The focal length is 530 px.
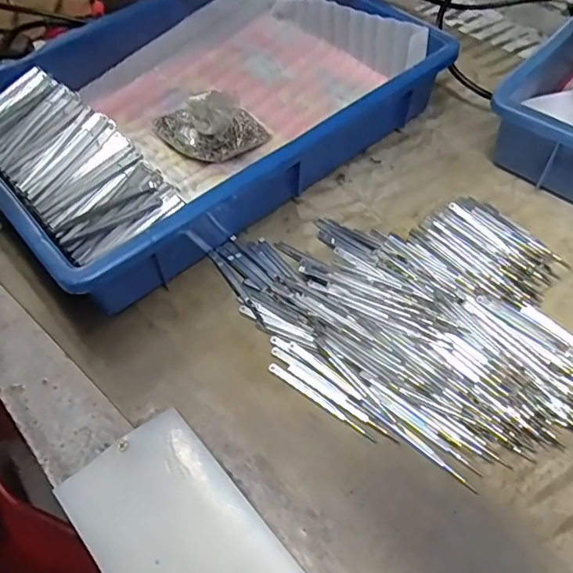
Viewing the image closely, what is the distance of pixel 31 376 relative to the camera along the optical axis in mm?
401

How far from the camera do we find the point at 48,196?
0.41 metres

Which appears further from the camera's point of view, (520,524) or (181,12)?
(181,12)

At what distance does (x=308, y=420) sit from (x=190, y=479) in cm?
9.1

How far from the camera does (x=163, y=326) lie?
1.391 ft

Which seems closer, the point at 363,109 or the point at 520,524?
the point at 520,524

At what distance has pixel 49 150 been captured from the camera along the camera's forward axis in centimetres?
43.2

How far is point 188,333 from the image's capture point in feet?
1.38

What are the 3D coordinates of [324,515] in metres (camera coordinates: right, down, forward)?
(0.025, 0.148, 0.346)

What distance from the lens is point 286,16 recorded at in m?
0.63

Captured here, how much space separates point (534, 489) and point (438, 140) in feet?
1.10

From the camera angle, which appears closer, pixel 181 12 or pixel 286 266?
pixel 286 266

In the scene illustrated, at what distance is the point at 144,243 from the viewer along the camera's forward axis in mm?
382

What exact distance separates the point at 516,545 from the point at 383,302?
0.593ft

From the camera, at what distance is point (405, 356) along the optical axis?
38.9 centimetres

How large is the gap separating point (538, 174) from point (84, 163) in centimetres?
39.1

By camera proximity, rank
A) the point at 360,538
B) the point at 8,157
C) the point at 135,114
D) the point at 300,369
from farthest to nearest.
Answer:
the point at 135,114
the point at 8,157
the point at 300,369
the point at 360,538

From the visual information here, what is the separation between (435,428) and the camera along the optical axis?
37.3 centimetres

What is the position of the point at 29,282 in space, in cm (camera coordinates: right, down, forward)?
(-21.8, -0.4, 45.2)

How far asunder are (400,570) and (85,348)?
0.27m

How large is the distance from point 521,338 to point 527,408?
5.3 centimetres

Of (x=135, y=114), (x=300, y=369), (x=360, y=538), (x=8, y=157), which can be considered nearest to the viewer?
(x=360, y=538)

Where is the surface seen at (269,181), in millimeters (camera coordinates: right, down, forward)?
(-14, -86, 441)
